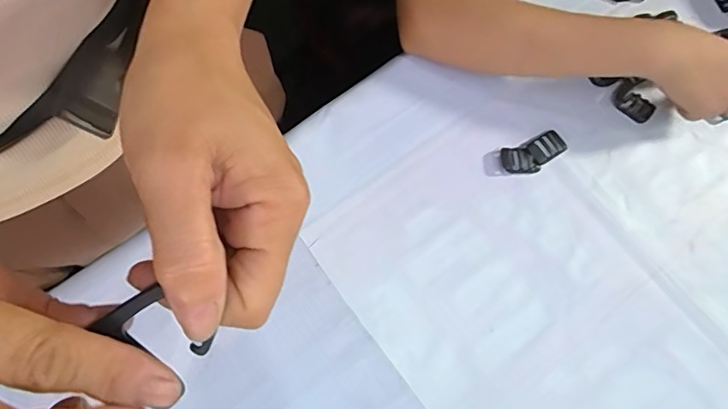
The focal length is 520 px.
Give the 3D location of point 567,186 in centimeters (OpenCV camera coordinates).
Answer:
(19.2, -1.7, 52.2)

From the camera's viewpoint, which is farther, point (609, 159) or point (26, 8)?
point (609, 159)

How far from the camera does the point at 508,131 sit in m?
0.524

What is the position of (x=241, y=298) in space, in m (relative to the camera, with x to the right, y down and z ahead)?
(-0.040, 0.030, 0.168)

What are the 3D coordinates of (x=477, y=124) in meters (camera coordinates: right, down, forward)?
(0.109, -0.079, 0.524)

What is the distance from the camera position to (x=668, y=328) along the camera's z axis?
501mm

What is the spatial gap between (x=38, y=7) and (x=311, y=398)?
351mm

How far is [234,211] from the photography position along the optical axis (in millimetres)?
172

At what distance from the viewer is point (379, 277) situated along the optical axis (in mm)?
472

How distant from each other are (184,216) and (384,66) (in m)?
0.412

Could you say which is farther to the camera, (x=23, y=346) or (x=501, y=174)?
(x=501, y=174)

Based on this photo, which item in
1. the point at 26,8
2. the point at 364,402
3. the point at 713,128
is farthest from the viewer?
the point at 713,128

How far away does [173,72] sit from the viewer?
0.164 m

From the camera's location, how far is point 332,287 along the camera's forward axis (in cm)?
46.5

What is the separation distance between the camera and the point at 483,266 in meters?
0.486

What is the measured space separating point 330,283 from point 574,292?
0.219m

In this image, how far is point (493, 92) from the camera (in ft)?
1.756

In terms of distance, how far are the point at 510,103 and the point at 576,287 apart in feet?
0.608

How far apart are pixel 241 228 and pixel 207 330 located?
0.111 ft

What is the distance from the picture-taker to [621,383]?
1.574 feet

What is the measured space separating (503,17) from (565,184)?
0.552ft

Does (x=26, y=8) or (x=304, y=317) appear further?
(x=304, y=317)

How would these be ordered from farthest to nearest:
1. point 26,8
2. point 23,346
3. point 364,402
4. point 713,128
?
point 713,128, point 364,402, point 26,8, point 23,346
